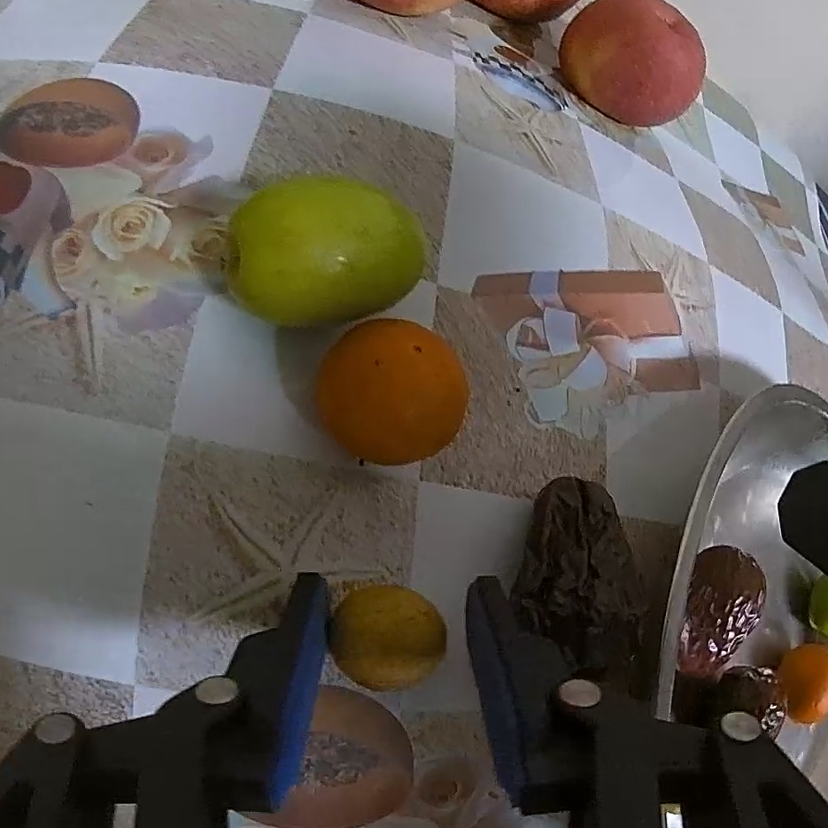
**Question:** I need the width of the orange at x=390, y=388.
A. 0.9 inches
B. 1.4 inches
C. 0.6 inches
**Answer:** B.

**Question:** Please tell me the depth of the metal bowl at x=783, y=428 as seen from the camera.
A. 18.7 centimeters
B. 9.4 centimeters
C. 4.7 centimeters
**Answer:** A.

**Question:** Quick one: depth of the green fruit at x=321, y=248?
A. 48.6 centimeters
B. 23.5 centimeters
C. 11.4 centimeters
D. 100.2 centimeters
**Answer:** C.

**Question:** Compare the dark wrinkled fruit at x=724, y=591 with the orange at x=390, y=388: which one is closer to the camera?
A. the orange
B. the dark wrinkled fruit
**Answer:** A.

